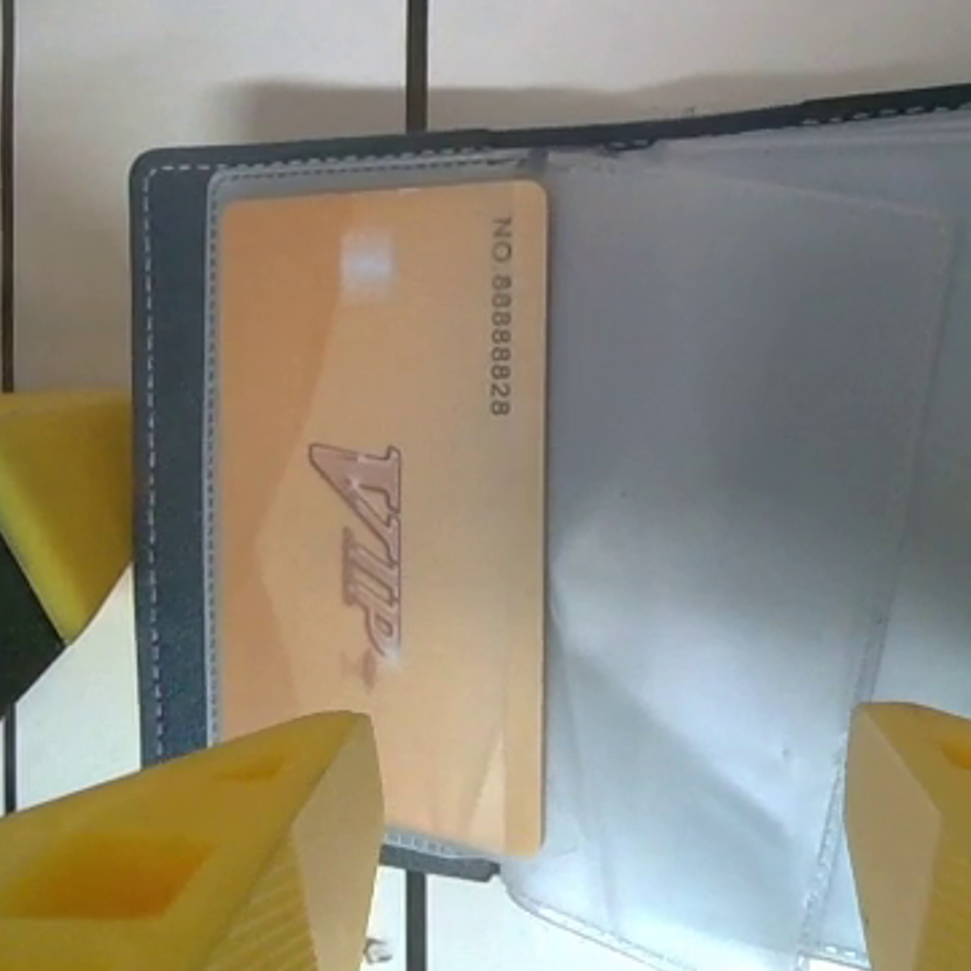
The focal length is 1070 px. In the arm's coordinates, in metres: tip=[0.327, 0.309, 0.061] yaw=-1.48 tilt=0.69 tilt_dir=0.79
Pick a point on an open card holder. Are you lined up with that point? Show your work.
Open card holder: at (751, 496)
Going straight down, the gripper lands at: (769, 664)
Error right in the picture ≈ -0.002 m
Error up in the picture ≈ 0.020 m
Picture right, in the arm's axes = (cos(yaw), sin(yaw)) = (cos(-1.48), sin(-1.48)) = (0.091, -0.996)
Picture up, in the arm's axes = (-sin(yaw), cos(yaw)) = (0.996, 0.091)
Move = error right × picture right + error up × picture up = -0.002 × (0.091, -0.996) + 0.020 × (0.996, 0.091) = (0.020, 0.004) m
Goal = tip + move = (0.327, 0.309) + (0.020, 0.004) = (0.347, 0.313) m
Length of the move = √(0.020² + 0.004²) = 0.02040 m
Lined up (within 0.02 m)? 0.02040 ≥ 0.02, so no
